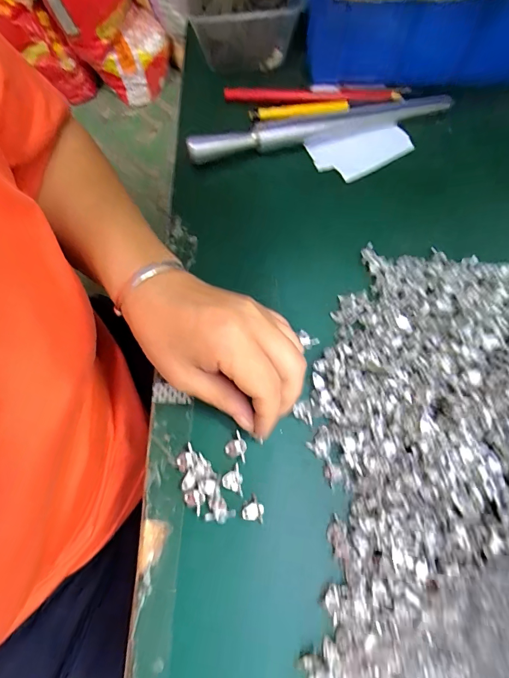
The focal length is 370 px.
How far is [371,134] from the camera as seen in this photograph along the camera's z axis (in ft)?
1.120

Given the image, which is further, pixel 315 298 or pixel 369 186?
pixel 315 298

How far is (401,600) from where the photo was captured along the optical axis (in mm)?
208

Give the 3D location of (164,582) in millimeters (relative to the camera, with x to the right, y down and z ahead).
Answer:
(-54, 147, 226)

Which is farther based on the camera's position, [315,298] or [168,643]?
[315,298]

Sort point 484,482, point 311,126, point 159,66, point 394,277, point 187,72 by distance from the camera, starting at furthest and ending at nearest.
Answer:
1. point 159,66
2. point 187,72
3. point 311,126
4. point 394,277
5. point 484,482

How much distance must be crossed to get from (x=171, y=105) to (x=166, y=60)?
0.220 m

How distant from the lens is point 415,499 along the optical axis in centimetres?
22.0

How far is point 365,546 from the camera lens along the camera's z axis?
222 millimetres

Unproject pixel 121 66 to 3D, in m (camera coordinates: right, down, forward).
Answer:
(-0.541, -1.108, 1.524)

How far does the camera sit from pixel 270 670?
211 mm

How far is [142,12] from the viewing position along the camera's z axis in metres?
1.630

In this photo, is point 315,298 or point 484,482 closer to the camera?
point 484,482

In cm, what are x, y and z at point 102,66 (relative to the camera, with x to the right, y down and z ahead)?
(-63.5, -113.9, 156.5)

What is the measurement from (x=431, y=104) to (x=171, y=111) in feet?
5.313

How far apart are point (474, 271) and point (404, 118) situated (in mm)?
175

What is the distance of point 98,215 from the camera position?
25.1cm

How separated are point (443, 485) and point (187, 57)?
0.474 meters

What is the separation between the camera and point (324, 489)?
24.1 centimetres

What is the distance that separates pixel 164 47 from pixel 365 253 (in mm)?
1894

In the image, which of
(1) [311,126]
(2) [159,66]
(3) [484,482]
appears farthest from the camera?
(2) [159,66]

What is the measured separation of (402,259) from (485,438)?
0.136 metres

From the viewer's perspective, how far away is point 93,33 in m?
1.504
